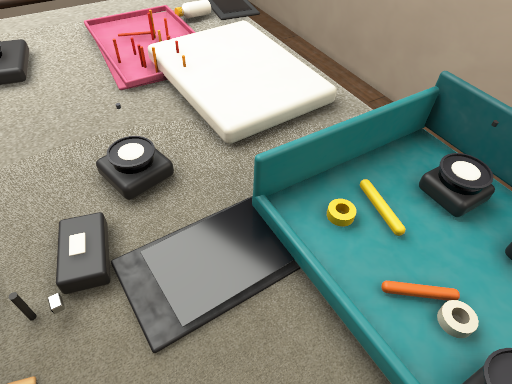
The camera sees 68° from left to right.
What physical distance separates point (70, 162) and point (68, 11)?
37.79 inches

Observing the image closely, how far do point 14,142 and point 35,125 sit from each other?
79mm

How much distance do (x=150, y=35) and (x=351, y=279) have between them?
1.190 meters

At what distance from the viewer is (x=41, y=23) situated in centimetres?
149.2

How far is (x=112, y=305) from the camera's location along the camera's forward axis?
0.712m

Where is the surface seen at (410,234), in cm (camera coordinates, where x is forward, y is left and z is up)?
(79.8, -32.7, -9.0)

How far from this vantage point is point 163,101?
1163 mm

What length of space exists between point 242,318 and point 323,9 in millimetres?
2604

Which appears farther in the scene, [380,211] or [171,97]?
[171,97]

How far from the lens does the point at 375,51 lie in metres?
2.459

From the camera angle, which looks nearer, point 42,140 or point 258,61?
point 42,140

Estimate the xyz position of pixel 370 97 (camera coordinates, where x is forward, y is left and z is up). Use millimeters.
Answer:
(2508, -761, 628)

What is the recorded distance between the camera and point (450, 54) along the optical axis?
6.647 feet

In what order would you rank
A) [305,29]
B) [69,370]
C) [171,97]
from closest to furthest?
1. [69,370]
2. [171,97]
3. [305,29]

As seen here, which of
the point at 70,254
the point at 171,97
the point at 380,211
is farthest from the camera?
the point at 171,97

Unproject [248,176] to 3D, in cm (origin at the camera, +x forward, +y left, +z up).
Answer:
(95.5, 1.9, 3.9)

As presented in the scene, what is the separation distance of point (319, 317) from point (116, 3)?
158.9 centimetres

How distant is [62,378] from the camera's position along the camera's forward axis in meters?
0.623

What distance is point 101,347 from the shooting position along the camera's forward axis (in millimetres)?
659

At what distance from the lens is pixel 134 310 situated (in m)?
0.697

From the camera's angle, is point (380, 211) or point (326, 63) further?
point (326, 63)

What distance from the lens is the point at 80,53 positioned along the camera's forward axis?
1.344 m

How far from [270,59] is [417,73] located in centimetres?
139.8
